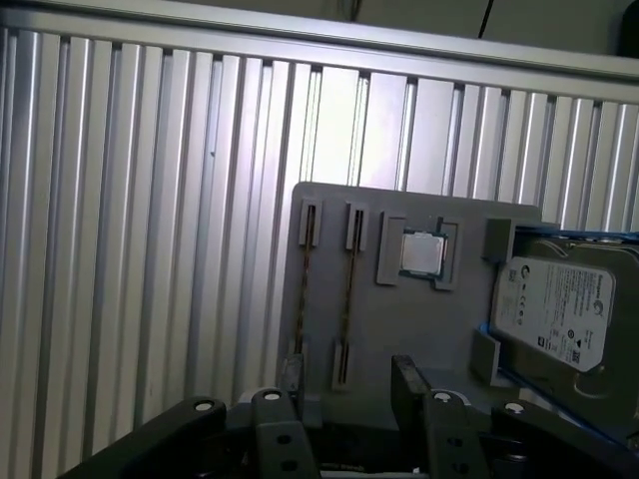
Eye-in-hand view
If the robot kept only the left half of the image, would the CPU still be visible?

no

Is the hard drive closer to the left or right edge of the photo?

right

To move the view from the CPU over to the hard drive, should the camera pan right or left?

right

